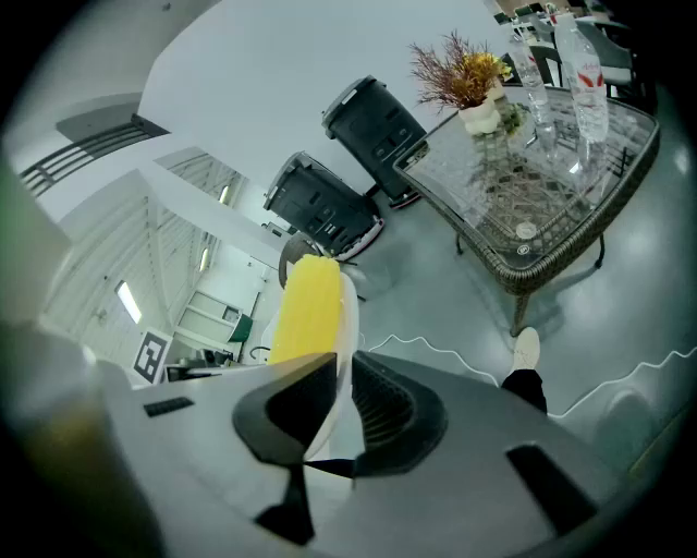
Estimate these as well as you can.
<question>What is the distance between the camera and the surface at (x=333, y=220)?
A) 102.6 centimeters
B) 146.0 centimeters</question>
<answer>B)</answer>
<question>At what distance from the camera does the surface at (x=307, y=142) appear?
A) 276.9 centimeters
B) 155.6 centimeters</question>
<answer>B)</answer>
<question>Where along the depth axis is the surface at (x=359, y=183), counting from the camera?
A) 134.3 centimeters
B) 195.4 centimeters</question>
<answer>B)</answer>
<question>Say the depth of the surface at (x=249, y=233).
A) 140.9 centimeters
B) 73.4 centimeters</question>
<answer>A)</answer>
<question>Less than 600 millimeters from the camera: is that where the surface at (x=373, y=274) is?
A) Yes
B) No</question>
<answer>B)</answer>
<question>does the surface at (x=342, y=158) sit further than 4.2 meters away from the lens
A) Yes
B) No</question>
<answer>B)</answer>
